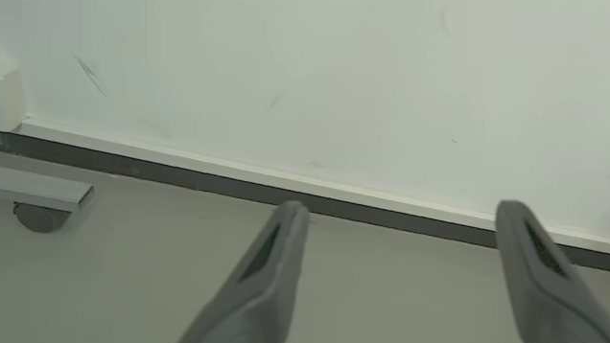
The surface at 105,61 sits 28.8 inches from the camera.
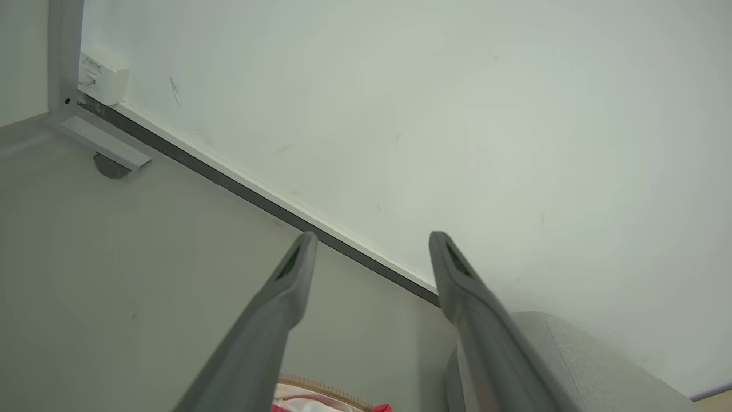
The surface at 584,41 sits 19.5 inches from the camera.
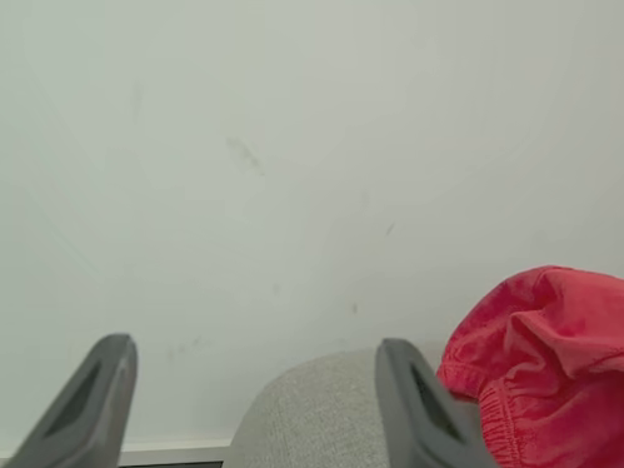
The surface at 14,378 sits 25.9 inches from the camera.
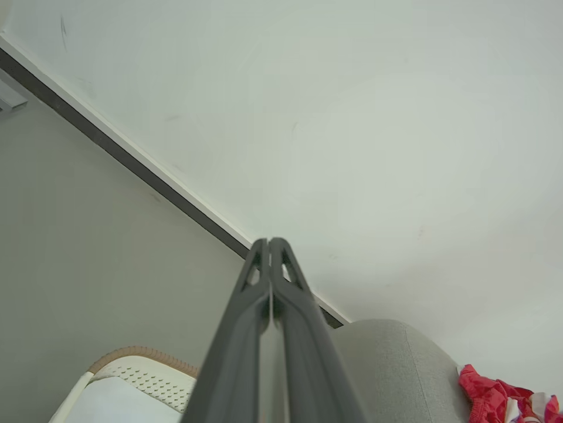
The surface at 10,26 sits 21.5 inches from the camera.
